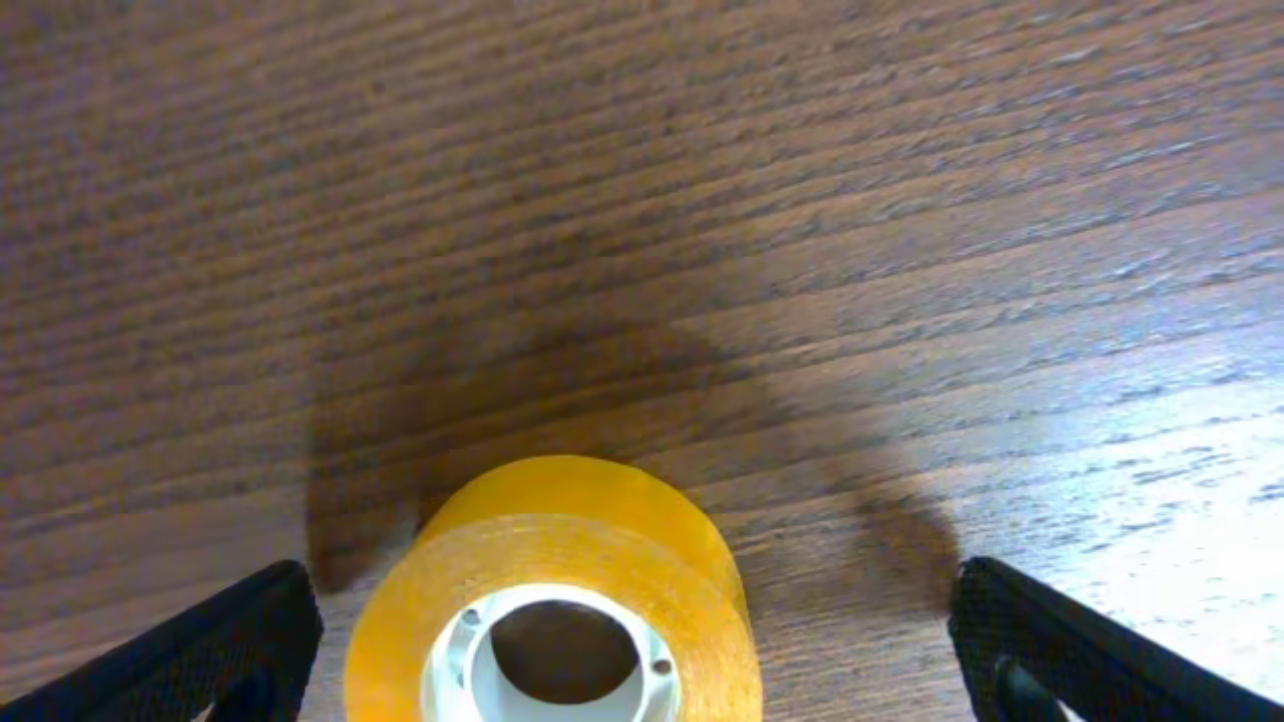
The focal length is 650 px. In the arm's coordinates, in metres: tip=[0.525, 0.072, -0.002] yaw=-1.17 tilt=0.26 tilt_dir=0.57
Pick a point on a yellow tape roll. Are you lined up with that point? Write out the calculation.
Yellow tape roll: pixel (564, 520)
Where the gripper would land: (636, 593)
Error right in the image: about -0.007 m
Error up in the image: about 0.018 m
Image right, in the arm's axes = (cos(yaw), sin(yaw)) = (cos(-1.17), sin(-1.17)) = (0.390, -0.921)
Image up, in the arm's axes = (-sin(yaw), cos(yaw)) = (0.921, 0.390)
Move = error right * image right + error up * image up = -0.007 * (0.390, -0.921) + 0.018 * (0.921, 0.390) = (0.014, 0.013) m
Goal = tip + move = (0.525, 0.072) + (0.014, 0.013) = (0.539, 0.085) m
Distance to move = sqrt(0.014^2 + 0.013^2) = 0.019 m
Lined up (within 0.02 m)? 0.019 < 0.02, so yes
